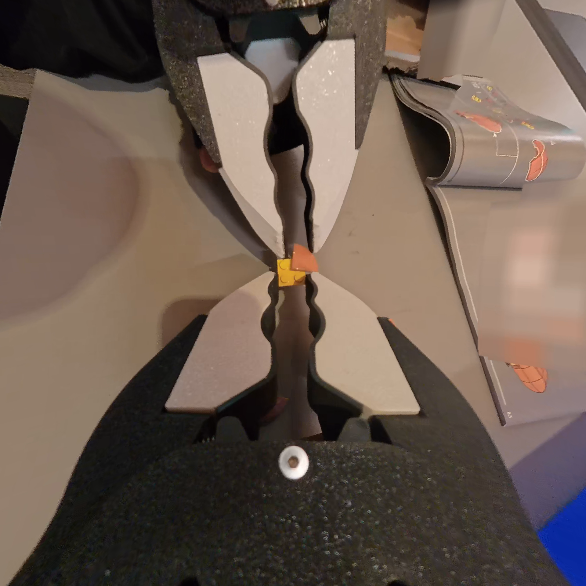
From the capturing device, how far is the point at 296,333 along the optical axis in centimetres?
15.8

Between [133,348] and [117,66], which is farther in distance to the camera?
[117,66]

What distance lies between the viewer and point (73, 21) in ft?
0.540

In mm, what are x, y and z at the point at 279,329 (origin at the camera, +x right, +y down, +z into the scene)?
(-9, 24, 157)

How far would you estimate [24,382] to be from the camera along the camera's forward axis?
126 mm

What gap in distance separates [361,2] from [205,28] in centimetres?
6.3

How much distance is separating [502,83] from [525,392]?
34.8 cm

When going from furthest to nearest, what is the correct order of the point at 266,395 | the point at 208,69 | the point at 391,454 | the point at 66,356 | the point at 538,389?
1. the point at 538,389
2. the point at 66,356
3. the point at 208,69
4. the point at 266,395
5. the point at 391,454

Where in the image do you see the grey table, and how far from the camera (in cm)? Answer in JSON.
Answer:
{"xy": [95, 222], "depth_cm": 15.8}

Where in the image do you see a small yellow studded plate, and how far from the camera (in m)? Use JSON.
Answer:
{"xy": [287, 276], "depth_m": 0.142}

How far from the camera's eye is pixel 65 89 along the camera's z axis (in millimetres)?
185

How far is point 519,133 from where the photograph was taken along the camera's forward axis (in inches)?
7.83

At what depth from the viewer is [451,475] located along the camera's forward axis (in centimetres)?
5.2

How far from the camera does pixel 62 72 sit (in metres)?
0.186

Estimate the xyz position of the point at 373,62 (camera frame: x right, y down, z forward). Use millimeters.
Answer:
(35, -100, 106)

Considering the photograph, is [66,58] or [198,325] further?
[66,58]

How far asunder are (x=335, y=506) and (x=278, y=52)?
16.8cm

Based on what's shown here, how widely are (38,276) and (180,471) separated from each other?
16.3 cm

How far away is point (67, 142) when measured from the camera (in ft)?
0.564
